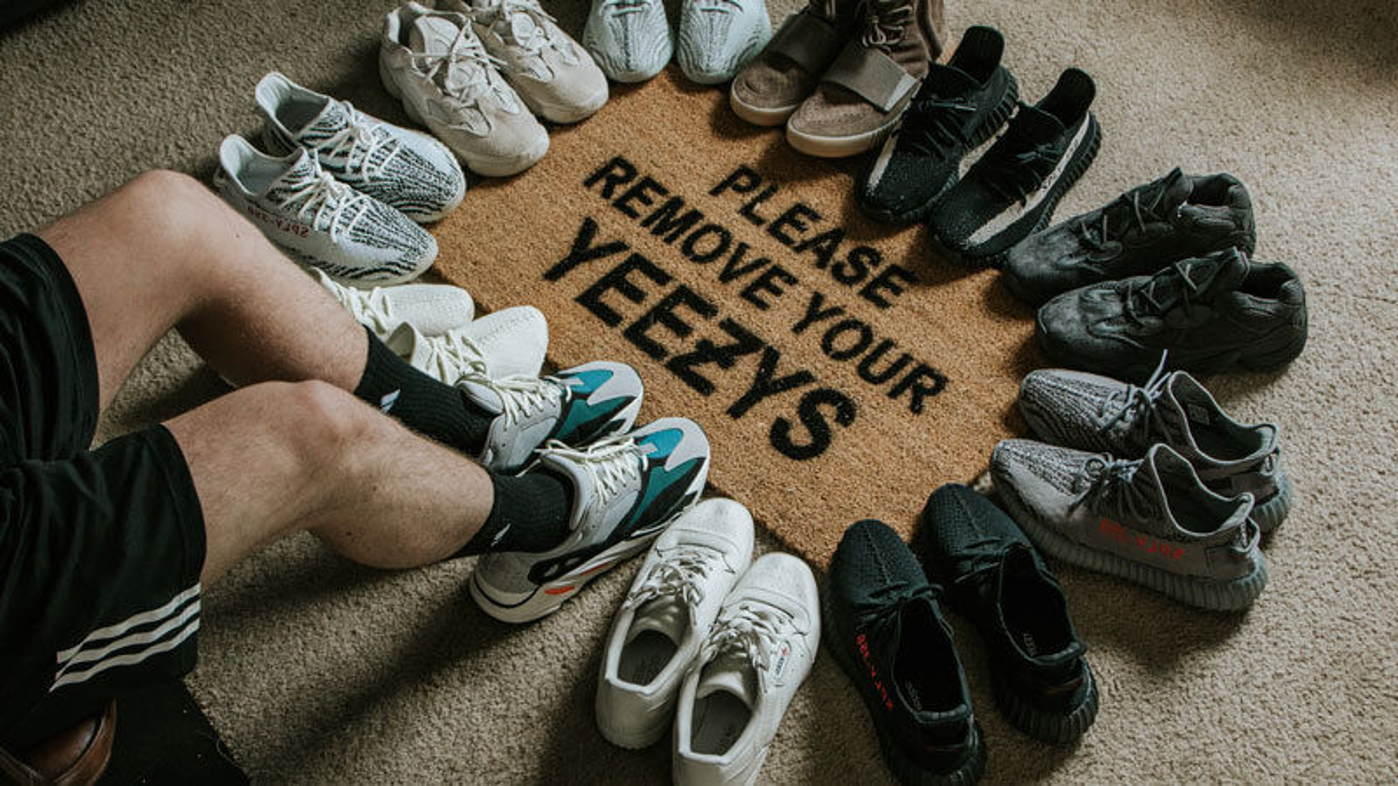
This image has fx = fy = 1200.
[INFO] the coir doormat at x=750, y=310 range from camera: 140 cm.
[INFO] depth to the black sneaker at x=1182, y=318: 126 cm.
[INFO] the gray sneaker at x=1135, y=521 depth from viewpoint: 117 cm.
